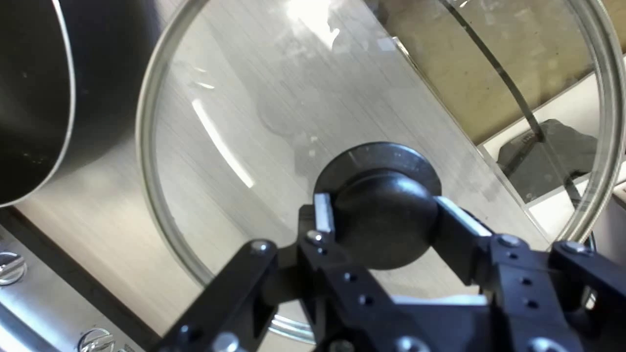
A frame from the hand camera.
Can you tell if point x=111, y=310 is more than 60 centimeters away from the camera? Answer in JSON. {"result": false}
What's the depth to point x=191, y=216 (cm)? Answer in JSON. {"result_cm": 35.9}
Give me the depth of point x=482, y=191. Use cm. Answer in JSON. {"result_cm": 28.9}
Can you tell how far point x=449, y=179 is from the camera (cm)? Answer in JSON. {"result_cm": 29.0}
